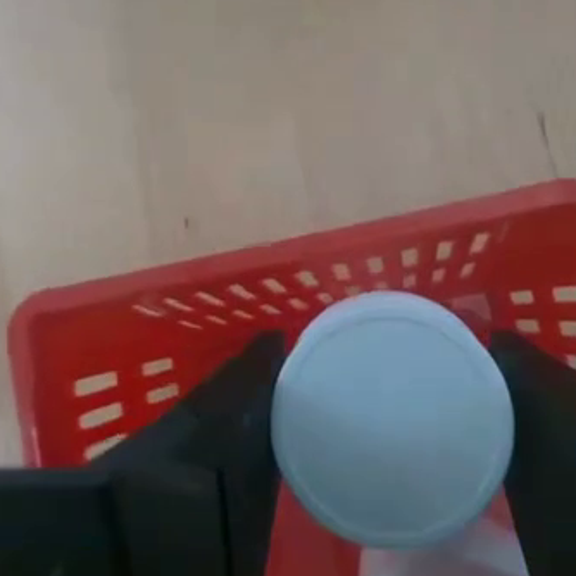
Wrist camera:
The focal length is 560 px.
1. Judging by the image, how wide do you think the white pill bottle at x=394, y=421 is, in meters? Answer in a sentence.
A gripper closing on the white pill bottle at x=394, y=421 needs an opening of about 0.030 m.
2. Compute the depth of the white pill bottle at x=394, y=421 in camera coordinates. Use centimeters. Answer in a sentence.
In this image, the depth of the white pill bottle at x=394, y=421 is roughly 6.9 cm.
